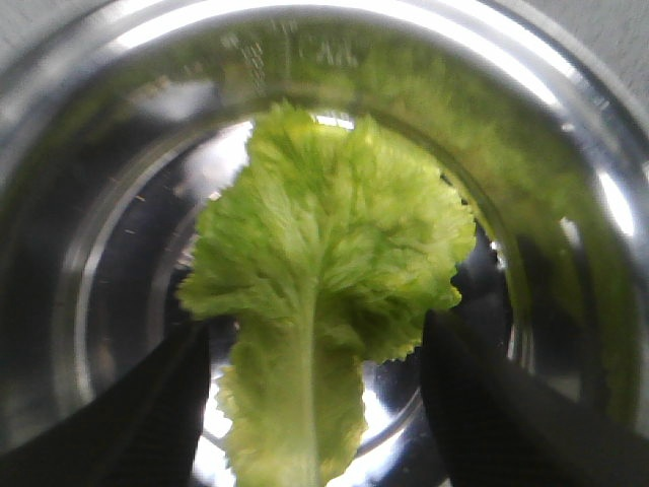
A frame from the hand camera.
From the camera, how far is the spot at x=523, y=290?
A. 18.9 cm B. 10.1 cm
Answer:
A
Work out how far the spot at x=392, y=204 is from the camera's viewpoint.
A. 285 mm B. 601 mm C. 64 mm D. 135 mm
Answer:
D
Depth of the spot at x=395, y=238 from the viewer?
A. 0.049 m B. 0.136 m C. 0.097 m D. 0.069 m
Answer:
B
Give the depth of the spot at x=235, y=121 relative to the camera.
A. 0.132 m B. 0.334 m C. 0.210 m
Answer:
C
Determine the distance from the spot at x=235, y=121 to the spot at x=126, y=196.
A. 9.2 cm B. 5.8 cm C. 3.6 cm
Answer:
B
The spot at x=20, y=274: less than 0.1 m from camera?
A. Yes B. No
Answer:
B
